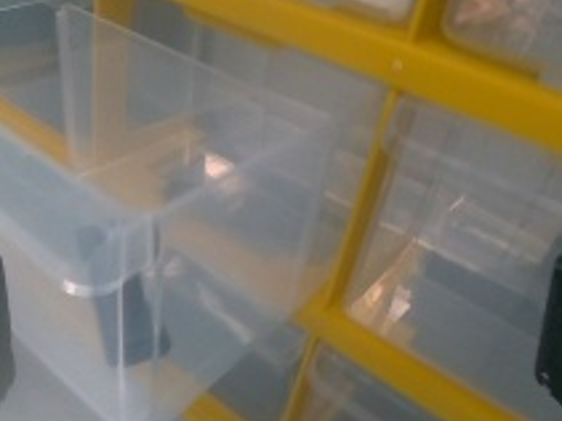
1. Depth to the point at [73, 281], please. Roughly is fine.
roughly 10cm
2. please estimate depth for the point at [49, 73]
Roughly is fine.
roughly 21cm
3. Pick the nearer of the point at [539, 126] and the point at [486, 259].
the point at [539, 126]
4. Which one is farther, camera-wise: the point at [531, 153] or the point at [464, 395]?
the point at [464, 395]
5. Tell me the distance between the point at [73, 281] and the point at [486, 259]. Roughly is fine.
roughly 12cm
